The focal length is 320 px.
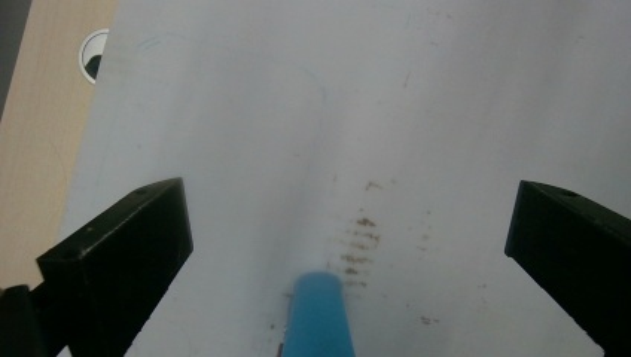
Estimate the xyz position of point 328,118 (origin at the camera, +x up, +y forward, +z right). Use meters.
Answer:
(0.053, 0.283, 0.011)

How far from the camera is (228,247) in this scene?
285 mm

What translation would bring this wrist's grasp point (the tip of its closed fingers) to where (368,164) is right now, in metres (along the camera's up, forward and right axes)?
(0.015, 0.172, 0.036)

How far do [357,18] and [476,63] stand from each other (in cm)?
11.1

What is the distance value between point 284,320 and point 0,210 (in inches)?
11.36

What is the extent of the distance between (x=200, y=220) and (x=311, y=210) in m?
0.099

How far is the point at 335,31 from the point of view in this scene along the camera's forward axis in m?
0.282

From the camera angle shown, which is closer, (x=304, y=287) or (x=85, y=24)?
(x=304, y=287)

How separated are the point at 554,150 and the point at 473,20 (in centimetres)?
13.5

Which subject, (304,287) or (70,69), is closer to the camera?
(304,287)

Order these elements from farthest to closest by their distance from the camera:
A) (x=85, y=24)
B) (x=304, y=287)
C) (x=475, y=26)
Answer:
(x=85, y=24) → (x=475, y=26) → (x=304, y=287)

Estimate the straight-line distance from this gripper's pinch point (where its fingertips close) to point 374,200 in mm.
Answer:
178

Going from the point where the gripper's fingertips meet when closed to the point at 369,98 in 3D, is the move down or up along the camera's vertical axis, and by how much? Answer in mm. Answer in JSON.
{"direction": "up", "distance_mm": 72}

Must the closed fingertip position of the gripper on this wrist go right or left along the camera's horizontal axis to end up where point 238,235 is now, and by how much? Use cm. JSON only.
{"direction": "left", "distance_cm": 7.8}

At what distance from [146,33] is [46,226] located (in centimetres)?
20.6

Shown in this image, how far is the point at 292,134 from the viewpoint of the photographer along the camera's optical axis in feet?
0.930

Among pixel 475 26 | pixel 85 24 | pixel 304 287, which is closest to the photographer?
pixel 304 287

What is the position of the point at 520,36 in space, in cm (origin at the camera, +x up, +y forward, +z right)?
(12.5, 28.1, 17.9)

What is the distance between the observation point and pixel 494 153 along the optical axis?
28.2 centimetres

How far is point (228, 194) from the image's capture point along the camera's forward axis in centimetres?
28.4

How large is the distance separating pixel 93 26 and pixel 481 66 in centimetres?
36.0

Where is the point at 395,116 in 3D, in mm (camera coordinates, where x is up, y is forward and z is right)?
(54, 283, 69)

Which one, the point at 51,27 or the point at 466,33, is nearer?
the point at 466,33

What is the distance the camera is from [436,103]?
0.926 feet

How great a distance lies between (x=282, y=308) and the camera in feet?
0.937

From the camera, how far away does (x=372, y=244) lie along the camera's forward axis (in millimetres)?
284

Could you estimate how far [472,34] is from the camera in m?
0.281
